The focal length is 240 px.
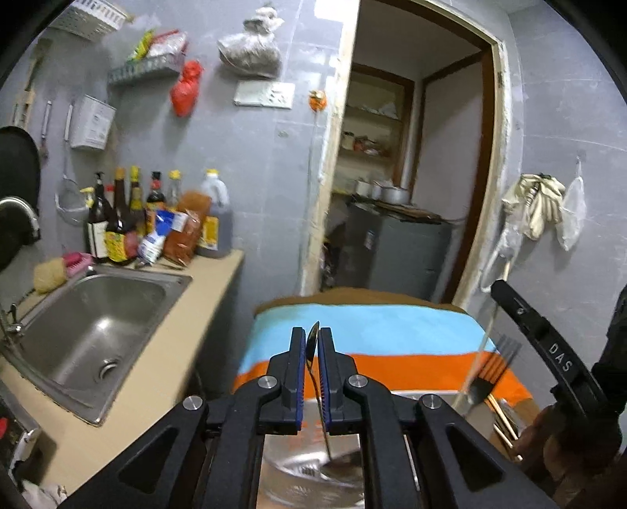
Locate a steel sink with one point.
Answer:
(82, 325)

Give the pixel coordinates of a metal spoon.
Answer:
(314, 341)

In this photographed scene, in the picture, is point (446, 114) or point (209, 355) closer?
point (209, 355)

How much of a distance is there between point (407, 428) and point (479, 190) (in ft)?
3.68

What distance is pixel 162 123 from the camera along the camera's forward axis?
555 mm

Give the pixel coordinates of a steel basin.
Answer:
[314, 482]

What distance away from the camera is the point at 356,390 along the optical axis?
0.241ft

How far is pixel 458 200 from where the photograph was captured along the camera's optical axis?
1.19m

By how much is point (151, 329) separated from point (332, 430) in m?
0.39

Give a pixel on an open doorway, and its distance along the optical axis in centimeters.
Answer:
[412,176], 174.3 centimeters

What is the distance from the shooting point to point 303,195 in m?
0.71

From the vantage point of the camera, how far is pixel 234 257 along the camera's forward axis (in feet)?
2.29

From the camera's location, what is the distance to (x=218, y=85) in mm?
531

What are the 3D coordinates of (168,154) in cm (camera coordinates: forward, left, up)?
(60.2, 44.8, 37.7)

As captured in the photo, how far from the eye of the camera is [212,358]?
910mm

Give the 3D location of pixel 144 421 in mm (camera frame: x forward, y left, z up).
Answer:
(193, 195, -175)

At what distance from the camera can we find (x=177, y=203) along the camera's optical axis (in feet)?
2.05

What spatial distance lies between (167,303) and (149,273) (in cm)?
16.1

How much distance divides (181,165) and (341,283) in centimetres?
129.6

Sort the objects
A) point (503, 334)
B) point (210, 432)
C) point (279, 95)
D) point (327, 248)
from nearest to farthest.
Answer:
point (210, 432)
point (279, 95)
point (503, 334)
point (327, 248)

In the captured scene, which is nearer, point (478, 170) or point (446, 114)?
point (478, 170)
